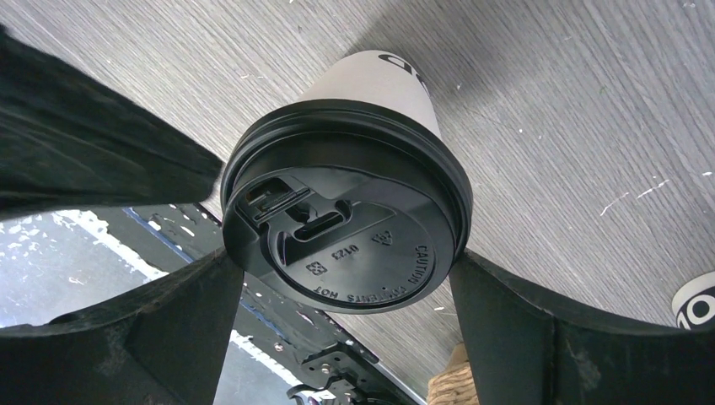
**Question:** please estimate depth for the white paper cup located at (693, 299)
Measure in cm. Return JSON.
**Answer:** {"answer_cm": 23}

**Question:** For the next grasp on the white paper cup located at (693, 299), shift left or shift right? Return JSON.
**Answer:** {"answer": "right"}

**Question:** How much space is there between your fingertips and the black lid located at (346, 191)? Measure in cm. Return JSON.
**Answer:** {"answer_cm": 5}

